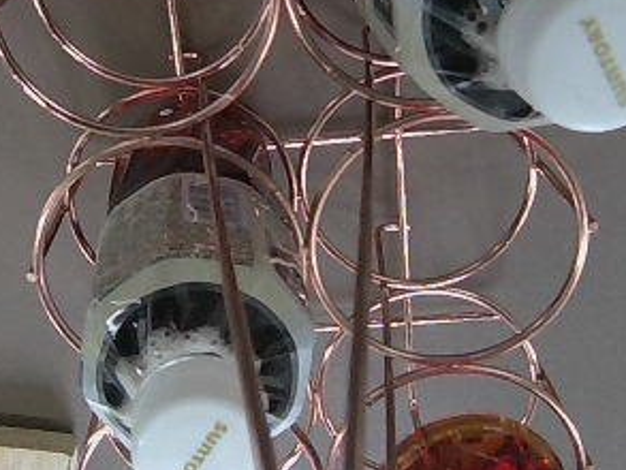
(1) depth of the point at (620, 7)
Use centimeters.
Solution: 19.5
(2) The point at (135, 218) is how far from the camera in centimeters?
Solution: 31.3
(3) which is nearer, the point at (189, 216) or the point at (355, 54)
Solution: point at (189, 216)
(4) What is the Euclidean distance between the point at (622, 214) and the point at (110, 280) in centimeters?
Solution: 24.9
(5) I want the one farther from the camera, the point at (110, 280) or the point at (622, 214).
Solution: point at (622, 214)
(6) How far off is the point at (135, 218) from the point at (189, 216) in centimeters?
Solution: 2.1
